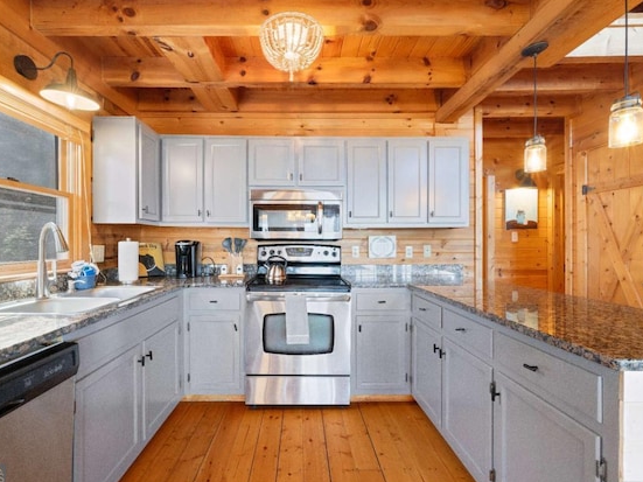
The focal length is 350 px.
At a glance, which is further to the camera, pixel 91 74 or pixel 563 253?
pixel 563 253

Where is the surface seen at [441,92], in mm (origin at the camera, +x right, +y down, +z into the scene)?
(1112, -1381, 3356)

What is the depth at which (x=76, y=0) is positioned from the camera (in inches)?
75.1

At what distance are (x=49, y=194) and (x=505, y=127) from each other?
4829 mm

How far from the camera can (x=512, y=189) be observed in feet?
16.4

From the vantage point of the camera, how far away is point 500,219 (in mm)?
5078

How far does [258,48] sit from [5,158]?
1.74 meters

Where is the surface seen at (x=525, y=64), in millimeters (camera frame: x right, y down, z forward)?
(1296, -1124, 2324)

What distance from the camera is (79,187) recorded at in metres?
2.46

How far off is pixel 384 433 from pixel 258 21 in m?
2.63

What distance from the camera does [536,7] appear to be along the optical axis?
1.91m

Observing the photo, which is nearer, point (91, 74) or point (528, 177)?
point (91, 74)

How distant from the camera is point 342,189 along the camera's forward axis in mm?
3050

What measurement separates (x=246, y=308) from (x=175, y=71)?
189 centimetres

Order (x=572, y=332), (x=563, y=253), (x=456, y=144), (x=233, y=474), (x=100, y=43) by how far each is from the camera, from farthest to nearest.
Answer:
(x=563, y=253), (x=456, y=144), (x=100, y=43), (x=233, y=474), (x=572, y=332)

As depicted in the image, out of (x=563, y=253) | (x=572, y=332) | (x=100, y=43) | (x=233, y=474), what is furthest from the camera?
(x=563, y=253)

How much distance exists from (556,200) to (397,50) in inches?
140

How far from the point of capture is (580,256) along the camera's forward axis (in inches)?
146

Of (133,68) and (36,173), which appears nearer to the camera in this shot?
(36,173)

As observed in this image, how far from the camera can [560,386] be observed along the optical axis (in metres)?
1.20

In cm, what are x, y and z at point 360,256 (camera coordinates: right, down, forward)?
(35, 14, 334)

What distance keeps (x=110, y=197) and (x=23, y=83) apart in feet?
2.90

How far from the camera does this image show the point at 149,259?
9.93ft
